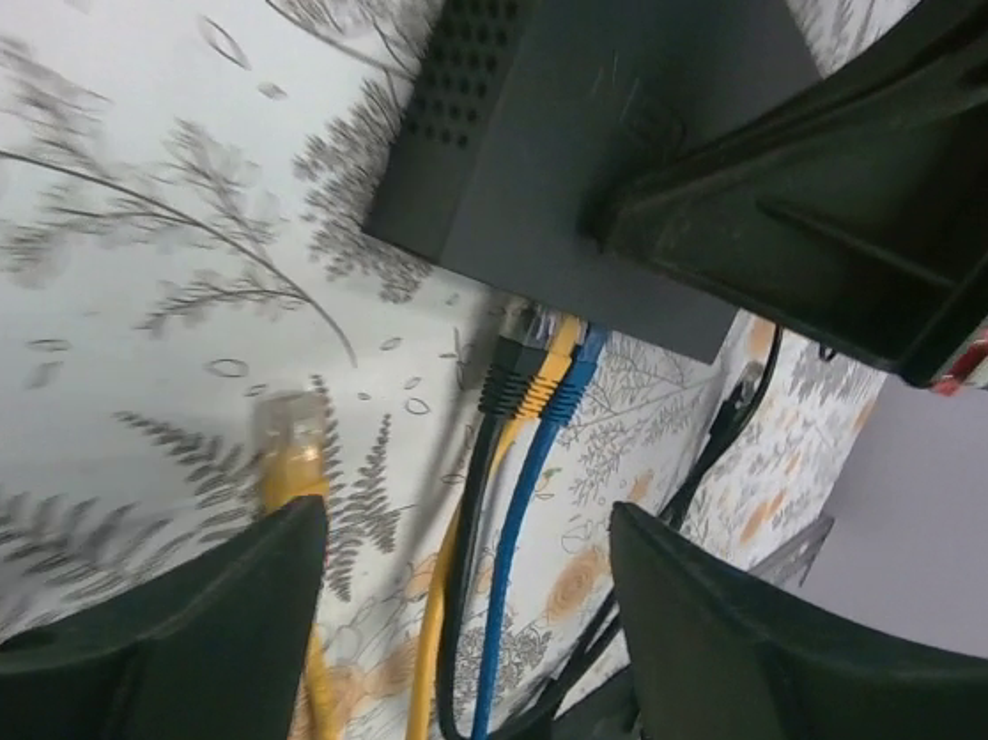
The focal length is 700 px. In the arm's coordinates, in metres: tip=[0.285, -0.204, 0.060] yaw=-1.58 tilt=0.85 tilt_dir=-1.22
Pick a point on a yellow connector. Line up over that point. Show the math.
Yellow connector: at (291, 420)
Spot straight below the gripper: (341, 436)
Gap right in the picture ≈ -0.013 m
Gap up in the picture ≈ 0.011 m
Picture right, in the arm's axes = (cos(yaw), sin(yaw)) = (cos(-1.58), sin(-1.58)) = (-0.009, -1.000)
Picture up, in the arm's axes = (-sin(yaw), cos(yaw)) = (1.000, -0.009)
Move = gap right * picture right + gap up * picture up = -0.013 * (-0.009, -1.000) + 0.011 * (1.000, -0.009) = (0.011, 0.013) m
Target = tip + move = (0.285, -0.204) + (0.011, 0.013) = (0.296, -0.191) m
Distance to move = sqrt(0.011^2 + 0.013^2) = 0.017 m
Lined up before the move (within 0.02 m)? 0.017 < 0.02, so yes
